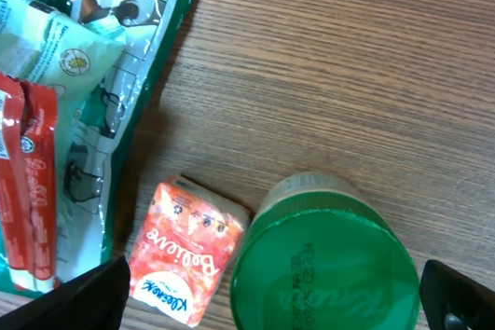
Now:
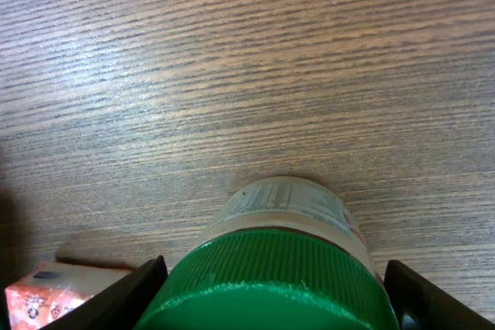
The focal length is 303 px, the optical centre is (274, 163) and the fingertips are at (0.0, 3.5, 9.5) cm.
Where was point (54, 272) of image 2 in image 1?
[189, 185]
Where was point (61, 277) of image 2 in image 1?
[197, 190]
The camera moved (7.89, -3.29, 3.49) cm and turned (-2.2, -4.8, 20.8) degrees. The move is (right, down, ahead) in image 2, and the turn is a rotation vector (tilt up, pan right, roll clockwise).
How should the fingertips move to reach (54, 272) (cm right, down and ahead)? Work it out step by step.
Same point in image 1: (189, 185)
Lens distortion: small
Without the rotation = (189, 185) rotated by (2.2, 4.8, -20.8) degrees = (226, 197)
Disparity in x = 226 - 54 = 172 px
Pixels from centre = 226 - 274 = -48 px
Depth = (focal length × move right - pixels from centre × move ahead) / disparity = (303 × 7.89 - (-48) × 3.49) / 172 = (2390.67 - (-167.52)) / 172 = 2558.19 / 172 = 14.9 cm
Right of the camera ≈ -11.0 cm
Down from the camera ≈ 5.4 cm
Offset = (right, down, depth) - fingertips = (-11.0, 5.4, 14.9) - (0.0, 3.5, 9.5) = (-11.0, 1.9, 5.4) cm
Would closing now pinch that exact spot? no
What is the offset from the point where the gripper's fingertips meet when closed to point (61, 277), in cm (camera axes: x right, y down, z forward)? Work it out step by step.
Same point in image 1: (197, 190)
Lens distortion: small
Without the rotation = (197, 190) rotated by (2.2, 4.8, -20.8) degrees = (235, 199)
Disparity in x = 235 - 61 = 174 px
Pixels from centre = 235 - 274 = -39 px
Depth = (focal length × move right - pixels from centre × move ahead) / disparity = (303 × 7.89 - (-39) × 3.49) / 174 = (2390.67 - (-136.11)) / 174 = 2526.78 / 174 = 14.5 cm
Right of the camera ≈ -10.4 cm
Down from the camera ≈ 5.5 cm
Offset = (right, down, depth) - fingertips = (-10.4, 5.5, 14.5) - (0.0, 3.5, 9.5) = (-10.4, 2.0, 5.0) cm
Would closing now pinch that exact spot? no
